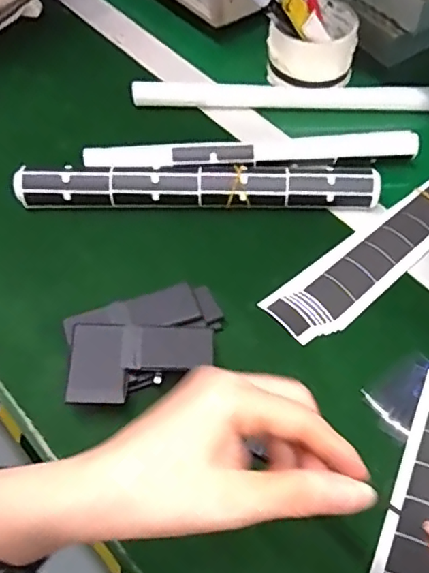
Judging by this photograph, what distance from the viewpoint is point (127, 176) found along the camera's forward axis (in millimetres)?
479

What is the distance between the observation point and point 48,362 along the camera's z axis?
39.9cm

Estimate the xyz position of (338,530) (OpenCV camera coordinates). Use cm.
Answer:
(7.6, 15.1, 31.3)

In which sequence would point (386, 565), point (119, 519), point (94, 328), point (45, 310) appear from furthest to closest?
point (45, 310) > point (94, 328) > point (386, 565) > point (119, 519)

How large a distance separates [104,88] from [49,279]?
253mm

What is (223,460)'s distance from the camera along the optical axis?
0.23m

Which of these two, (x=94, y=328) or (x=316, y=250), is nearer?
(x=94, y=328)

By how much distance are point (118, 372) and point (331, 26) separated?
1.426 feet

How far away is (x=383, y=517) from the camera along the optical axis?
0.32 meters

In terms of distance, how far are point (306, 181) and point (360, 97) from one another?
0.574 feet

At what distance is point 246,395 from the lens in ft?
0.78

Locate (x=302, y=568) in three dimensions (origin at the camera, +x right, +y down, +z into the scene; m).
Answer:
(0.052, 0.168, 0.301)

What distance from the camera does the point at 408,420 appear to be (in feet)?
1.17

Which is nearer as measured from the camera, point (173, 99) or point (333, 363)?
point (333, 363)

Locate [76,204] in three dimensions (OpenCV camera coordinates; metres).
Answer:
(-0.115, -0.064, 0.488)

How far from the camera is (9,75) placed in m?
0.63

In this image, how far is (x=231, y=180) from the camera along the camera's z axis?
0.47 m

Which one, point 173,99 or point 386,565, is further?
point 173,99

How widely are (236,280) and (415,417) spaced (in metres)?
0.17

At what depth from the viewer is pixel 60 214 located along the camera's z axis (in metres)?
0.49

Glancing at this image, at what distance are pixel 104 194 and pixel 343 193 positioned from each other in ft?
0.66

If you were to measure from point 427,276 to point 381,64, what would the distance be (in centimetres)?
29.4

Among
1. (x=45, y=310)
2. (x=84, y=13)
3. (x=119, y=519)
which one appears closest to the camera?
(x=119, y=519)
